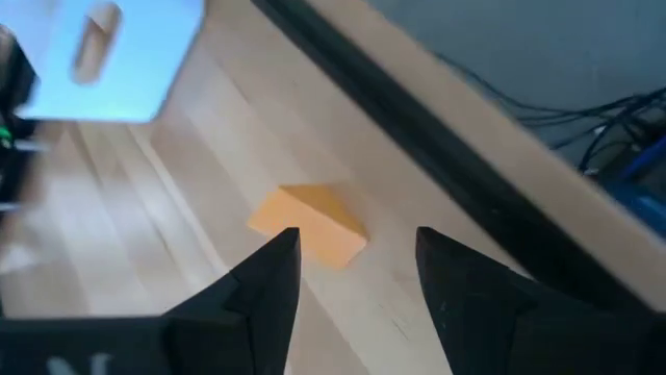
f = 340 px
Check whether the distance from the camera to the surface at (302,39) exceeds 10 cm. -> yes
Depth estimate for the surface at (272,101), please. Tell me briefly. -> About 21.8 cm.
Find the distance between the surface at (474,222) and the camera. Tell me briefly. -> It's roughly 15.4 cm from the lens.
For this image, is the camera closer to the surface at (212,276) or not, when compared with the surface at (118,247)? -> yes
From the camera, how far is the surface at (420,56)? Tell me briefly. -> Somewhere near 15.7 cm.
Does the surface at (453,111) sit beyond the 6.9 cm mark from the camera? -> yes
